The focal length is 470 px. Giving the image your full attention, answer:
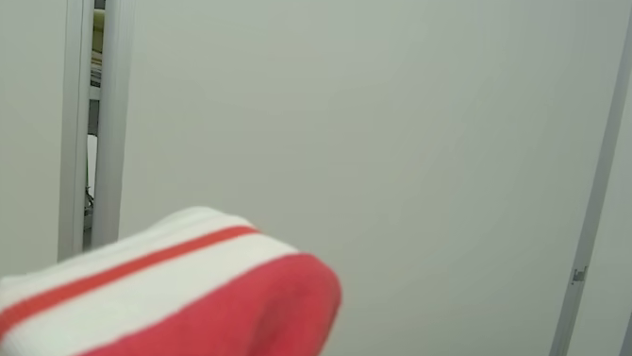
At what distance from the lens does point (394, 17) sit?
73.6 cm

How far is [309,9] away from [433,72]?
0.796 ft

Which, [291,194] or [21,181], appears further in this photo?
[291,194]

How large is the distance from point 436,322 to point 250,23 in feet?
2.12

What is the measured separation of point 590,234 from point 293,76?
2.643ft

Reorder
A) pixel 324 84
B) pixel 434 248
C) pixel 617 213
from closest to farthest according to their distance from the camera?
pixel 324 84
pixel 434 248
pixel 617 213

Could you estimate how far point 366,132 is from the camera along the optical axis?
75.3 centimetres

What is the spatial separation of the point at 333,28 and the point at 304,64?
0.214ft

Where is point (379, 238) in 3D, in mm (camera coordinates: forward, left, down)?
(810, -102, 102)

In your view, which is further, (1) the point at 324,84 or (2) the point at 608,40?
(2) the point at 608,40

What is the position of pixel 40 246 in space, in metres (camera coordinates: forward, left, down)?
(0.513, 0.342, 0.084)

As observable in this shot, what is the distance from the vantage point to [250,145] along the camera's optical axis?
2.132ft

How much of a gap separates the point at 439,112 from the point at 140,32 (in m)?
0.50

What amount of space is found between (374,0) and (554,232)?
0.64 meters

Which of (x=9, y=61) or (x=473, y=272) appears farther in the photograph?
(x=473, y=272)

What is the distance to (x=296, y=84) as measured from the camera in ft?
2.20

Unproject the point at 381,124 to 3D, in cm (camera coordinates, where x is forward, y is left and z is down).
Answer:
(76.4, -9.5, -8.2)

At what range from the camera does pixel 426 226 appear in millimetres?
860

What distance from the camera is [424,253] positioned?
0.87 metres

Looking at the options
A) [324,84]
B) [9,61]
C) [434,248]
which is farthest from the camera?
[434,248]

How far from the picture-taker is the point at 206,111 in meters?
0.60

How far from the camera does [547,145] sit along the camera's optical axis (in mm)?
987

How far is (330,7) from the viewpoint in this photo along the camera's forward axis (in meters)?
0.67
